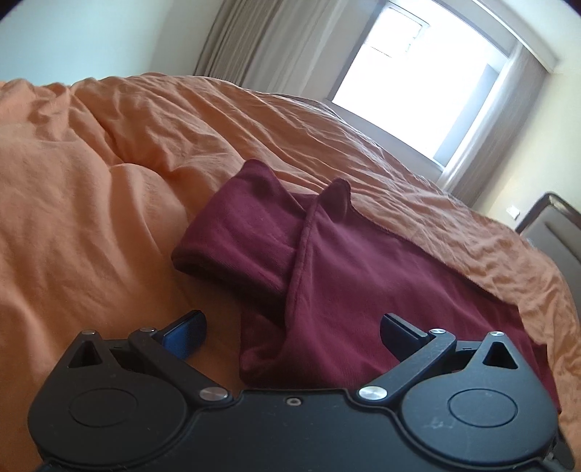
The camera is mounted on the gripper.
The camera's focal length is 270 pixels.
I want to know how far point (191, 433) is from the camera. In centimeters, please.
4.6

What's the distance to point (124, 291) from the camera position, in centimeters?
11.8

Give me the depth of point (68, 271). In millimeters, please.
107

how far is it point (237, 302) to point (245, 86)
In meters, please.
2.812

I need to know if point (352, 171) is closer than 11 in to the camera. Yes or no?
no

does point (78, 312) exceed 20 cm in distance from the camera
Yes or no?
no

